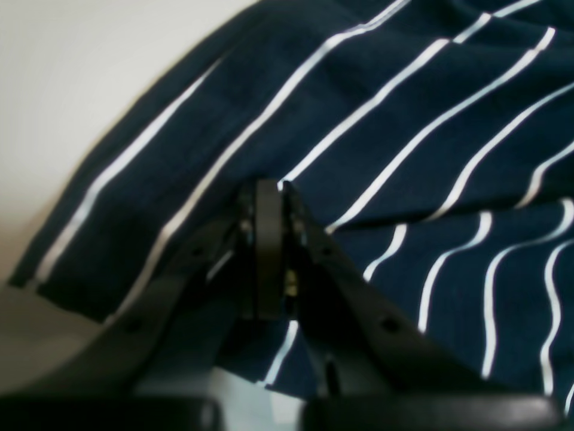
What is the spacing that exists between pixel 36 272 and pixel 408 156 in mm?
143

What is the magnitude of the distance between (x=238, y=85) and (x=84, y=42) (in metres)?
0.05

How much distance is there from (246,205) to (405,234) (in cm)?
7.1

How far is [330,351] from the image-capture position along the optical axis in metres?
0.08

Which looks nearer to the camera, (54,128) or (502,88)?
(54,128)

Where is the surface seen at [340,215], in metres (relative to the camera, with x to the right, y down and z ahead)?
(0.021, 0.000, 0.129)

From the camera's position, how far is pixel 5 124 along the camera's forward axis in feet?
0.31

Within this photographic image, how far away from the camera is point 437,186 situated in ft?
0.46

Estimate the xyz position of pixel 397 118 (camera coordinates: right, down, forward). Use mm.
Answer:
(45, -40, 136)

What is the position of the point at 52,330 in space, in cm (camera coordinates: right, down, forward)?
(-7.9, 3.9, 10.3)

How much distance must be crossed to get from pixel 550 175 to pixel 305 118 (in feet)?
0.40

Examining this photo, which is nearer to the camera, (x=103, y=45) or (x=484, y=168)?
(x=103, y=45)

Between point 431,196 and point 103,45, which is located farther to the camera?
point 431,196

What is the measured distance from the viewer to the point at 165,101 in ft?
0.36

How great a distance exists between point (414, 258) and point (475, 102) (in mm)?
73

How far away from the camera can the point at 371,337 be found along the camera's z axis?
6.1cm

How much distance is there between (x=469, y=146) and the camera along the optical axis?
0.487ft

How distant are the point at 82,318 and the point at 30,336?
0.02 m

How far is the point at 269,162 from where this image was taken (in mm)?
126

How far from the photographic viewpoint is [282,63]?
0.12m

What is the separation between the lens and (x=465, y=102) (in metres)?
0.15
